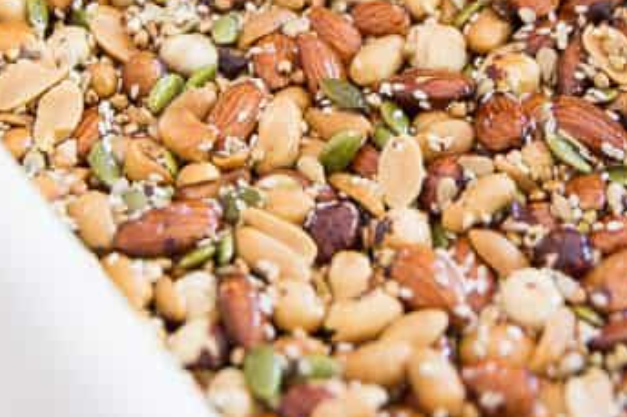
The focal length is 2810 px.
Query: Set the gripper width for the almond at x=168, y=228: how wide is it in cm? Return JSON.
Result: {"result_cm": 1.1}
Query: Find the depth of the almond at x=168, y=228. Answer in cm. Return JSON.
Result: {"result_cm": 61.0}
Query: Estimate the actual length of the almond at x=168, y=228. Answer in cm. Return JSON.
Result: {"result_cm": 2.4}
